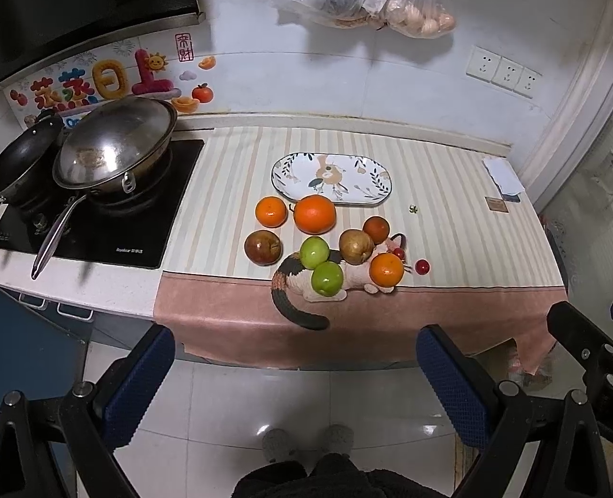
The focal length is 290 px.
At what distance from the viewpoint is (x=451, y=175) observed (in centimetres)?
73.5

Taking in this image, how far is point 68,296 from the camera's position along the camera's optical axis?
18.86 inches

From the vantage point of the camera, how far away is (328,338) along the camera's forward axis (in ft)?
1.722

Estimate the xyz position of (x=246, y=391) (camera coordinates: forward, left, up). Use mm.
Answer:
(1121, 250, -604)

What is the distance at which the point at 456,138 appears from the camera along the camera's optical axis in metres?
0.790

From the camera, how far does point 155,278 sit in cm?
52.3

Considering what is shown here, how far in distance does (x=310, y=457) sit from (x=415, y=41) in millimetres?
1448

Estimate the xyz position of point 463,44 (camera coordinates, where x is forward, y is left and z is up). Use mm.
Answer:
(531, -407, 513)

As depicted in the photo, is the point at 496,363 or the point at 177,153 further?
the point at 496,363

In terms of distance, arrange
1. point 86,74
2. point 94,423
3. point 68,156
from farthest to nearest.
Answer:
1. point 86,74
2. point 68,156
3. point 94,423

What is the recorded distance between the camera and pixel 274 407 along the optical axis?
109.0cm

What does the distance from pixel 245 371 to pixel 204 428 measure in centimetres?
32.4

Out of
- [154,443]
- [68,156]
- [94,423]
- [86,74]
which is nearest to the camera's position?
[94,423]

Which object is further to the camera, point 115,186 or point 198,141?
point 198,141

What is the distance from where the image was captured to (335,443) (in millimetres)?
970

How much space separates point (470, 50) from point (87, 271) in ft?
3.522

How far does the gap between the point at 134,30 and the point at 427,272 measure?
828 mm

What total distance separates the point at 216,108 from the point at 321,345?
26.74 inches

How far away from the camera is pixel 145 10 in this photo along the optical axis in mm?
390

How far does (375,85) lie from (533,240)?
2.007 ft

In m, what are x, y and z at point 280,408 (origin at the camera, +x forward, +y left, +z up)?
(1.092, 0.104, -0.666)

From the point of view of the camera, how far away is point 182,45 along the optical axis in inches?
21.82
